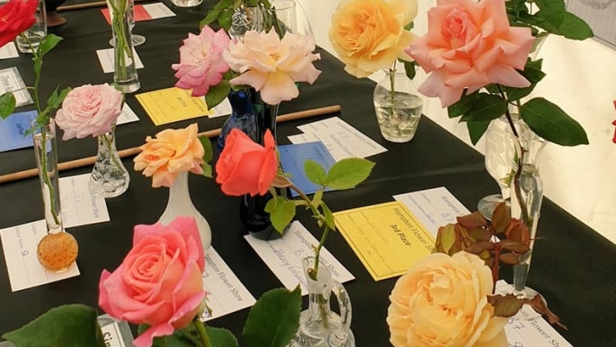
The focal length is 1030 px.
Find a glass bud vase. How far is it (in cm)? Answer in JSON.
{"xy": [48, 173], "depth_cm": 123.6}
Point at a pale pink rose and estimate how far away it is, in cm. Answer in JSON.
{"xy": [470, 46], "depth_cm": 97.7}
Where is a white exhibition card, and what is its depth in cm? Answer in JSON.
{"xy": [294, 256], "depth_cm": 129.2}
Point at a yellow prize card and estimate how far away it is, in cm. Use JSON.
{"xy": [384, 238], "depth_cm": 132.6}
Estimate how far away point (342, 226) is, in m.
1.35
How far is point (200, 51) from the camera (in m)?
1.21
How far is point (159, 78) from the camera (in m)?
1.82
